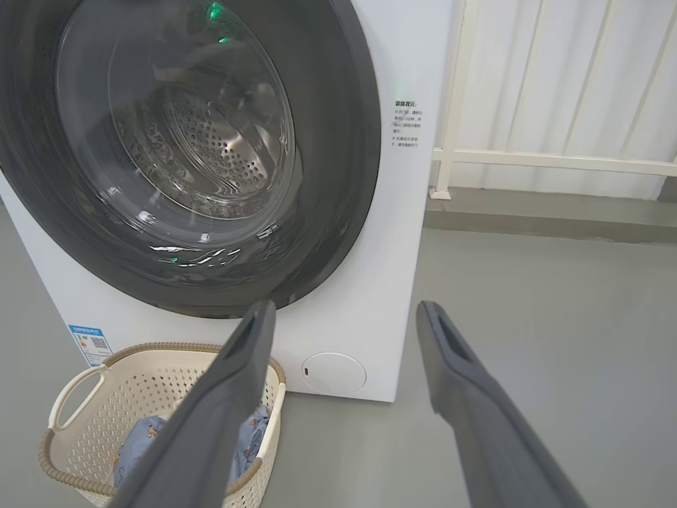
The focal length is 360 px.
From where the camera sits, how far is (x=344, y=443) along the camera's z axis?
1.843 ft

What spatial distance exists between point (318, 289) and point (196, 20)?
0.336 metres

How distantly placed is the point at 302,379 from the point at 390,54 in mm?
482

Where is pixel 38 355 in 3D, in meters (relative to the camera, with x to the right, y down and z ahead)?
(-0.611, 0.208, 0.710)

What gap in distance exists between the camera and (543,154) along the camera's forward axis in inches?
46.29

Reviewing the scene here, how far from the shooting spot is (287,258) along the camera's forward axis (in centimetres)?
42.8

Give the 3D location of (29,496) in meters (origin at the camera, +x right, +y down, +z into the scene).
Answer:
(-0.437, 0.343, 0.482)

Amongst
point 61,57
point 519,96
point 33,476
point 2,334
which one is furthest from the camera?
point 519,96

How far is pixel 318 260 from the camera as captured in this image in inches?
16.42

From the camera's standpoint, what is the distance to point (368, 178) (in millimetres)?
357

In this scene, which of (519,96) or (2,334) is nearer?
(2,334)

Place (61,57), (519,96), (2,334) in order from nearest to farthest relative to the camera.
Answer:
(61,57), (2,334), (519,96)

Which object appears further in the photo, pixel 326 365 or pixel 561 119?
pixel 561 119

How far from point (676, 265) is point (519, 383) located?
767 mm

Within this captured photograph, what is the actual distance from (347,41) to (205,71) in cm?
19.5

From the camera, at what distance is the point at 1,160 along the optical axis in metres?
0.410

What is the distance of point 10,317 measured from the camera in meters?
0.809

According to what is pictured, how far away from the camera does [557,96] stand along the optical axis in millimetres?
1106

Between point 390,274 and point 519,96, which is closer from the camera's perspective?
point 390,274

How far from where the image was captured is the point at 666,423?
0.593 m

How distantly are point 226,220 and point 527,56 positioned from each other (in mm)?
1057

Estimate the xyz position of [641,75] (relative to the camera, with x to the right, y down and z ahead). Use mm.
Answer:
(891, -524, 1045)

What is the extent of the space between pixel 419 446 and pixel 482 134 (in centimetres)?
99.9
